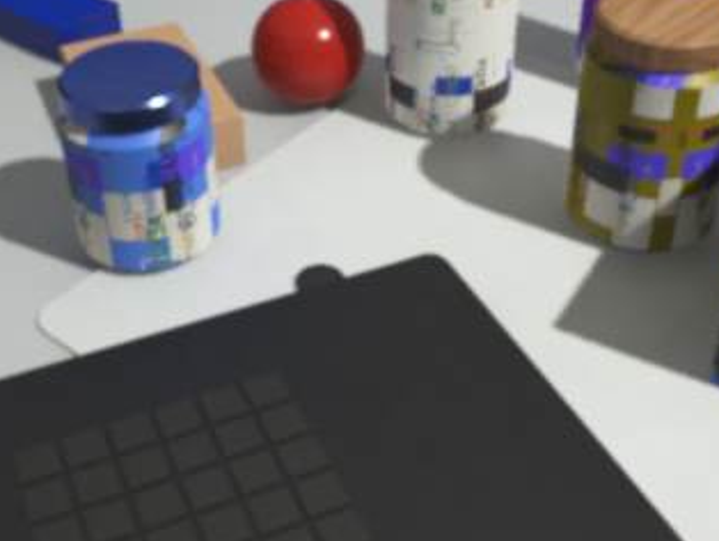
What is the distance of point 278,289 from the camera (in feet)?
1.71

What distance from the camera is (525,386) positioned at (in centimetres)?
45.7

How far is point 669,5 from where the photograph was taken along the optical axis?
19.46 inches

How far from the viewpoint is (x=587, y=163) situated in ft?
1.72

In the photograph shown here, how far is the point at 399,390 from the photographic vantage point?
455 millimetres

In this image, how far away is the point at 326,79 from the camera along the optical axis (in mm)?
619

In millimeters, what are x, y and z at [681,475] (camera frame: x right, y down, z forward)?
(122, 77, 438)

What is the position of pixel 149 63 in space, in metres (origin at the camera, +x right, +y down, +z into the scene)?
(-0.098, -0.096, 0.499)

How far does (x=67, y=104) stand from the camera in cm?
47.8

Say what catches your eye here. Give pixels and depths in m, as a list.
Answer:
- jar (138, 154): 0.481 m
- block (33, 8): 0.703 m

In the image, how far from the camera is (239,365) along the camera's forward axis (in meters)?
0.47
